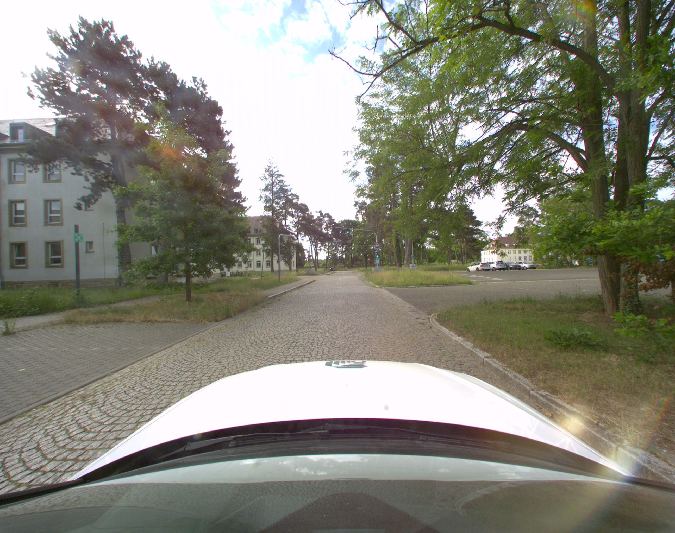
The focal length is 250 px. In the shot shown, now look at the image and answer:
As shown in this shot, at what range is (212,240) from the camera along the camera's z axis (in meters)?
10.7

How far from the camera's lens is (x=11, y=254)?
21.0 m

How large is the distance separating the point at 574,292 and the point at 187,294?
16078 millimetres

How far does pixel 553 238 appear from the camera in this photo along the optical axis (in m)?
3.17

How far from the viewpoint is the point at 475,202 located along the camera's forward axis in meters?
7.11

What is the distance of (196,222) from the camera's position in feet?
34.9

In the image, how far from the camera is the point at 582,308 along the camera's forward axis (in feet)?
19.6

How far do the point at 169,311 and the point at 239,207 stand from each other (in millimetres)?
5098

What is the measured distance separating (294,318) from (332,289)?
29.9 ft

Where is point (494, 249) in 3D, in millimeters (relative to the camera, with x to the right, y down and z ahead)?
(4786, -467, 7951)

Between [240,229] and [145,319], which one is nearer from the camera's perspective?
[145,319]

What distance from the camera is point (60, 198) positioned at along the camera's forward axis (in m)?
20.9

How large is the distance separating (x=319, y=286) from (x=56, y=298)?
14.4 meters

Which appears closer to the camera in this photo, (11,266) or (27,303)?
(27,303)

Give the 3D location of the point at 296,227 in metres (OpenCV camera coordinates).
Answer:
(-11.24, -9.19, 62.32)

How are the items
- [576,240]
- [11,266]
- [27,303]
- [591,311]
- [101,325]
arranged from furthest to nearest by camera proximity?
[11,266] > [27,303] > [101,325] > [591,311] > [576,240]

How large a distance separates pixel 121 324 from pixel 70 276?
20413 millimetres

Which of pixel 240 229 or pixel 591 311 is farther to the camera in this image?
pixel 240 229

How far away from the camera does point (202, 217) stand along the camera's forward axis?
1081 cm

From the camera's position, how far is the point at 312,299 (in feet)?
38.5

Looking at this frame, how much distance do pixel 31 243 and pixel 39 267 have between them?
6.80ft

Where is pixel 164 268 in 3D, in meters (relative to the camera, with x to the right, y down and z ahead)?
(-7.84, 0.17, 11.14)

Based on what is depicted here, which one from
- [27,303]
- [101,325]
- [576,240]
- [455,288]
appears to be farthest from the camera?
[455,288]
